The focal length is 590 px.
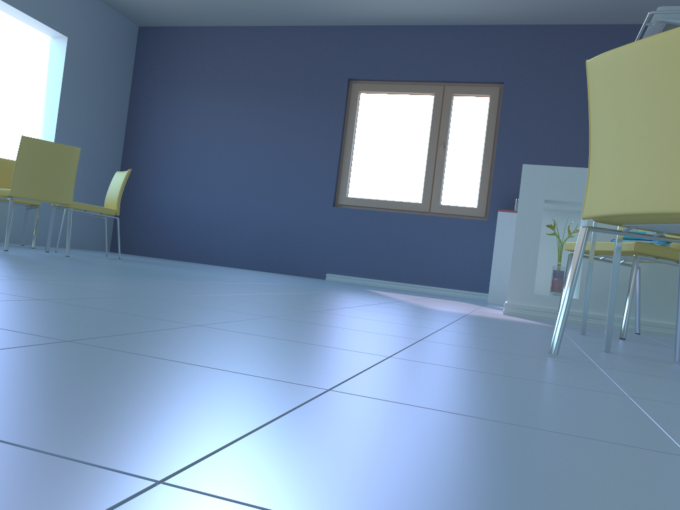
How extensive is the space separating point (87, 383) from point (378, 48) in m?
5.53

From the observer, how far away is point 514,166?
5.25 metres

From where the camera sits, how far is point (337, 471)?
434 millimetres

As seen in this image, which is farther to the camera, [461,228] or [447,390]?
[461,228]

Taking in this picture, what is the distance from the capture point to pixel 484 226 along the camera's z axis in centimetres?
530

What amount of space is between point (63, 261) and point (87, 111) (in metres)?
3.32

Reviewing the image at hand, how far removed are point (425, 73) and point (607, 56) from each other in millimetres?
4407

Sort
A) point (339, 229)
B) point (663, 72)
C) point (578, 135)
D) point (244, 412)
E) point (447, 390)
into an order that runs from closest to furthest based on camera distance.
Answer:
point (244, 412)
point (447, 390)
point (663, 72)
point (578, 135)
point (339, 229)

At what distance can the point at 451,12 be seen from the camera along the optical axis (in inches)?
206

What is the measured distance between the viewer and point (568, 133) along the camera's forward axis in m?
5.13

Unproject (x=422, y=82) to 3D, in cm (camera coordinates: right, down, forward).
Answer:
(79, -164, 560)

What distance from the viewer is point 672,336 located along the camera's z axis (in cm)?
285

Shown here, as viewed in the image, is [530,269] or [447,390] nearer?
[447,390]

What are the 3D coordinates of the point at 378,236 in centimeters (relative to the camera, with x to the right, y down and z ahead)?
(36, -17, 558)

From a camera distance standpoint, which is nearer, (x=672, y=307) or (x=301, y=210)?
(x=672, y=307)

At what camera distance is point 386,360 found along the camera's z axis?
1.01m

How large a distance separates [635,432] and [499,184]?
15.7 ft

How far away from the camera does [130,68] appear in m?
6.42

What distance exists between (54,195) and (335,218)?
267 centimetres

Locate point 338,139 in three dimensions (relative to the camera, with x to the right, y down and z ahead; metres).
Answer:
(-0.02, -1.12, 5.74)

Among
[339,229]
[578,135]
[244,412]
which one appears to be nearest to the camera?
[244,412]

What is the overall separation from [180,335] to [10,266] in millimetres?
1545

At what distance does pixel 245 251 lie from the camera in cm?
597
